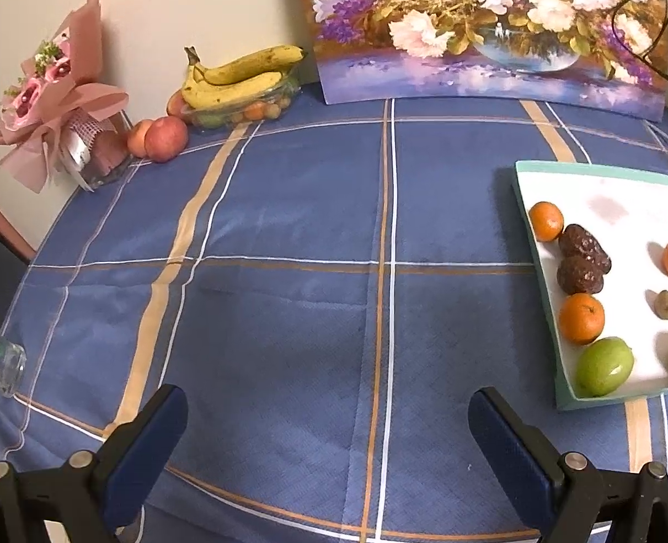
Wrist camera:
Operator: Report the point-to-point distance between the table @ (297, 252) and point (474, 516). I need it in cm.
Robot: 26.3
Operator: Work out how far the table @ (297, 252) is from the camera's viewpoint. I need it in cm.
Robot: 31.4
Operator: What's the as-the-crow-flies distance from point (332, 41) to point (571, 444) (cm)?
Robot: 52.4
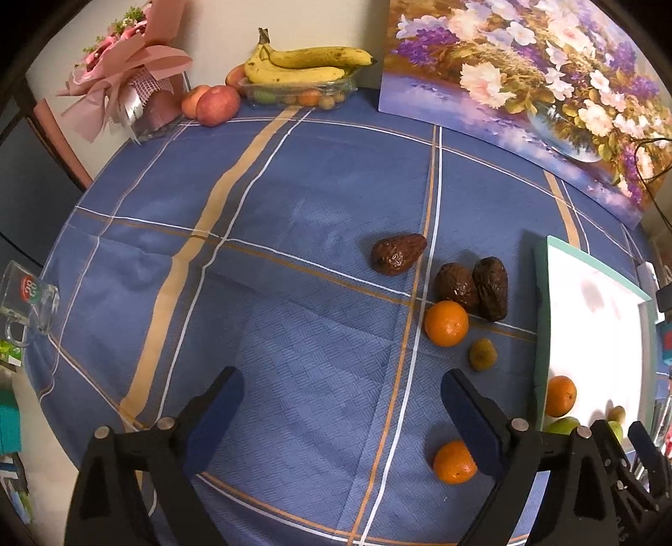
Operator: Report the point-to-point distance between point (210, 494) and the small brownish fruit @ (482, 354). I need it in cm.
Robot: 25.5
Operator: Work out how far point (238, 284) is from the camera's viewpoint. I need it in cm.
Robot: 21.8
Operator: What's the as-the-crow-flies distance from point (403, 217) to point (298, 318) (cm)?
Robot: 14.0
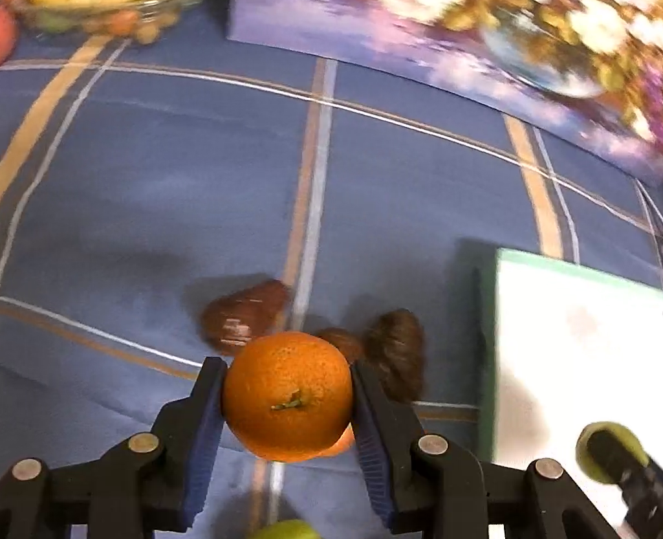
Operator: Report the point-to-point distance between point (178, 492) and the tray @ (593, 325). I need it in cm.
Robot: 34.4
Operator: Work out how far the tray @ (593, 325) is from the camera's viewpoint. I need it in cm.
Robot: 29.0
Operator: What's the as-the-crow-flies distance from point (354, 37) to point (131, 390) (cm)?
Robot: 34.0
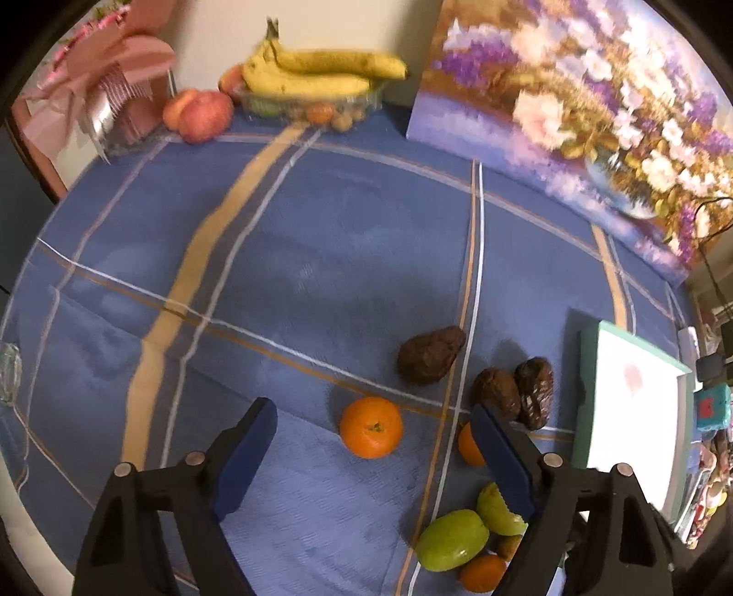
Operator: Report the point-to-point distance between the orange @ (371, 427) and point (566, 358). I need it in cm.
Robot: 19.5
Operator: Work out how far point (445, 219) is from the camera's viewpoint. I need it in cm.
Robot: 24.7
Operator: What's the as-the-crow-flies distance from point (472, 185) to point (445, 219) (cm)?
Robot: 7.6
